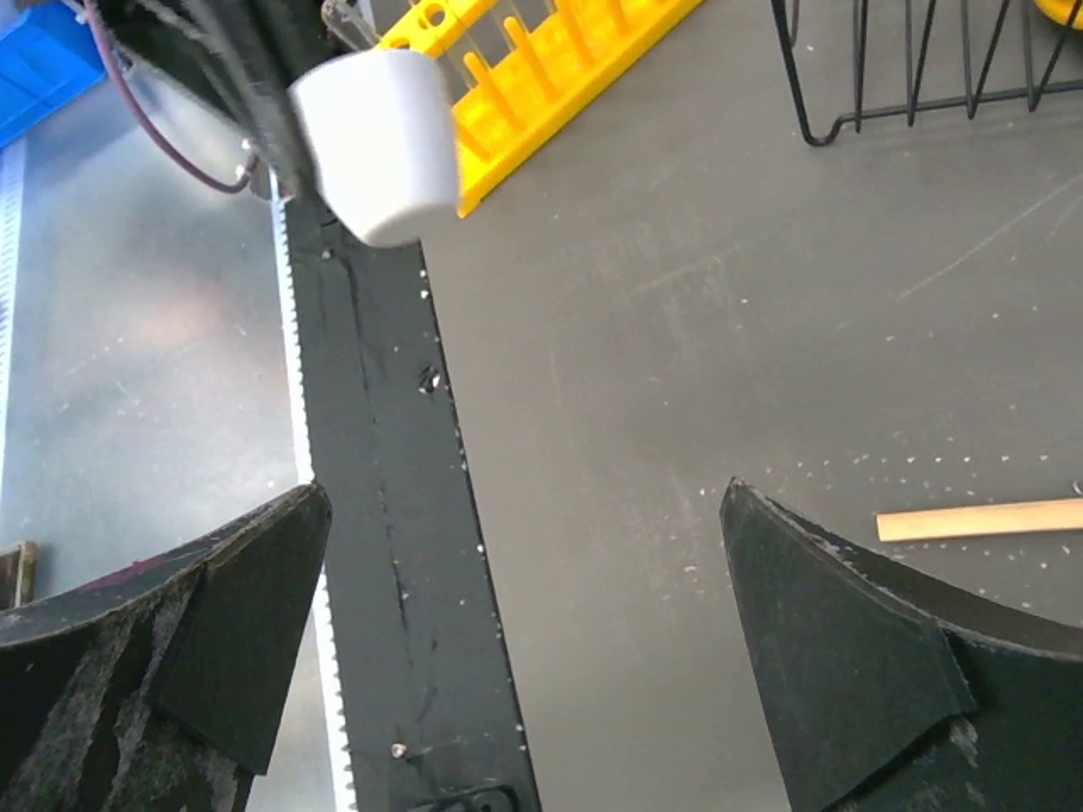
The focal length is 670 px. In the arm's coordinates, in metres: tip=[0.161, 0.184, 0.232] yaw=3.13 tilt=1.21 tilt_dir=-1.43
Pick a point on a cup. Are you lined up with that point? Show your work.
Cup: pixel (374, 109)
Where the gripper would land if it went straight down: (688, 573)
Gap right in the picture ≈ -0.027 m
Gap up in the picture ≈ 0.092 m
Picture right, in the arm's axes = (cos(yaw), sin(yaw)) = (cos(3.13), sin(3.13)) = (-1.000, 0.012)
Picture up, in the arm's axes = (-sin(yaw), cos(yaw)) = (-0.012, -1.000)
Move = gap right · picture right + gap up · picture up = -0.027 · (-1.000, 0.012) + 0.092 · (-0.012, -1.000) = (0.026, -0.092) m
Goal = tip + move = (0.161, 0.184) + (0.026, -0.092) = (0.187, 0.092) m
Length of the move = √(0.026² + (-0.092)²) = 0.096 m
Lined up (within 0.02 m)? 0.096 ≥ 0.02, so no
